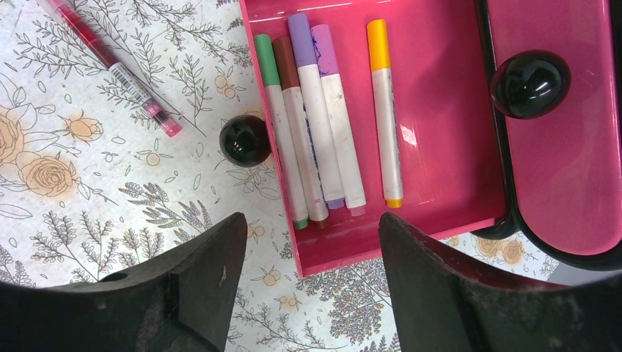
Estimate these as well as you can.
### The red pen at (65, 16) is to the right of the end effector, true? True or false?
False.

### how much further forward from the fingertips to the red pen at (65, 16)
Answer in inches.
5.0 in ahead.

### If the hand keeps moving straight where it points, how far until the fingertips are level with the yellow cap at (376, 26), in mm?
120 mm.

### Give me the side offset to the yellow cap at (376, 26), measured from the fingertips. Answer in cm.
Maybe 4.0 cm to the right.

